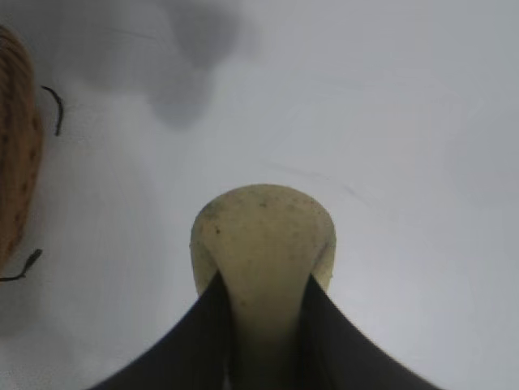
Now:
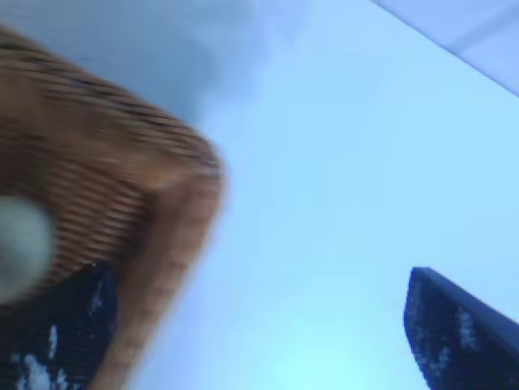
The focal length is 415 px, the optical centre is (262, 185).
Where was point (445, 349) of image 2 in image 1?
on the gripper
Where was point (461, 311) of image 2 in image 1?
on the gripper
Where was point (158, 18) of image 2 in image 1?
out of view
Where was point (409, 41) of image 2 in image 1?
out of view
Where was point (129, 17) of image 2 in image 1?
out of view
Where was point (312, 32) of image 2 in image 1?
out of view
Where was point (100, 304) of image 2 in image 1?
on the gripper
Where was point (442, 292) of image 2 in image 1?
on the gripper
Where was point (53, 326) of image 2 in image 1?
on the gripper
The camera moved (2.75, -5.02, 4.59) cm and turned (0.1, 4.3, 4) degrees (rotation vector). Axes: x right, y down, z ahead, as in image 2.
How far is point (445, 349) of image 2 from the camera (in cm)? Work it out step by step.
In image 1: it moves with the camera, so can't triangulate
Depth by eye ≈ 10.1 cm
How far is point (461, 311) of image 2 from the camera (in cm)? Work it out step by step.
In image 1: it moves with the camera, so can't triangulate
Depth by eye ≈ 9.4 cm
